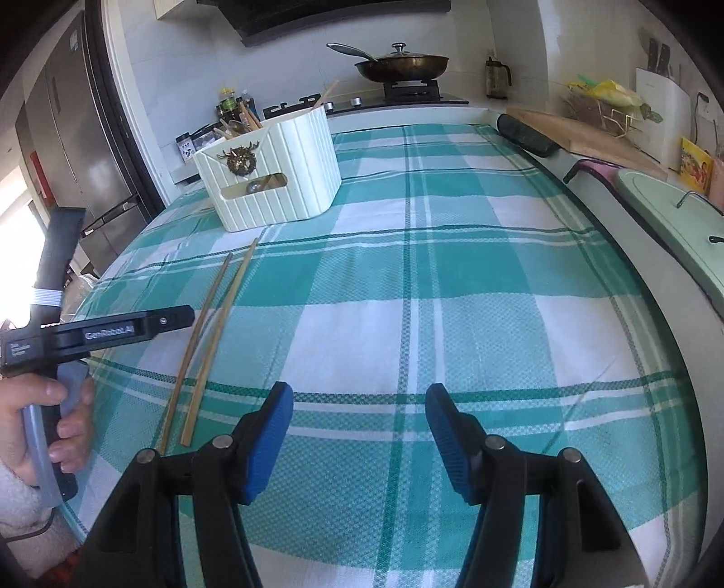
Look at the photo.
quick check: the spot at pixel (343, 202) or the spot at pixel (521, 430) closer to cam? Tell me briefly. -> Should be the spot at pixel (521, 430).
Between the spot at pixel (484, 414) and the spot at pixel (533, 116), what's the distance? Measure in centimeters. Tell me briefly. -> About 53.4 centimeters.
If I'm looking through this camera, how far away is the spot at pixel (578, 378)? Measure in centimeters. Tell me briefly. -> 12.9 centimeters, roughly.
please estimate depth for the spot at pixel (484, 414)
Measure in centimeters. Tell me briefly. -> The depth is 13.5 centimeters.
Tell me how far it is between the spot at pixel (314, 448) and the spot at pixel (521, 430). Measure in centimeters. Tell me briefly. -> About 11.5 centimeters.
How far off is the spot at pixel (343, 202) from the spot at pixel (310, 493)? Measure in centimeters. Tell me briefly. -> I get 31.7 centimeters.
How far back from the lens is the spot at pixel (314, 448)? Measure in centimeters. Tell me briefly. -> Looks like 14.1 centimeters.
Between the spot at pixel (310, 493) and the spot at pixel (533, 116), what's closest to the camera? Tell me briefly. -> Closer: the spot at pixel (310, 493)
